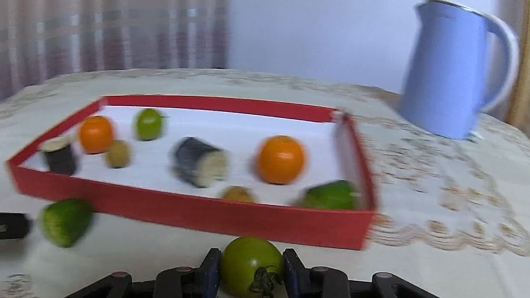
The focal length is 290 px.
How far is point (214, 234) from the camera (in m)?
0.190
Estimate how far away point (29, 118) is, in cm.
37.4
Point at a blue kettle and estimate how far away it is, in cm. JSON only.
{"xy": [444, 96], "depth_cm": 37.0}
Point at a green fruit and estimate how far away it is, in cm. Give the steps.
Location: (250, 264)
Endpoints: (251, 237), (251, 297)
Size in the image = 297 − 237 = 60 px
Real size ≈ 2.7 cm
Depth = focal length × real size / size in the image = 290 × 2.7 / 60 = 13.1 cm
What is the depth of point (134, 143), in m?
0.291
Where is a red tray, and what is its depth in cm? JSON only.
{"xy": [322, 228], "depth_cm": 17.4}
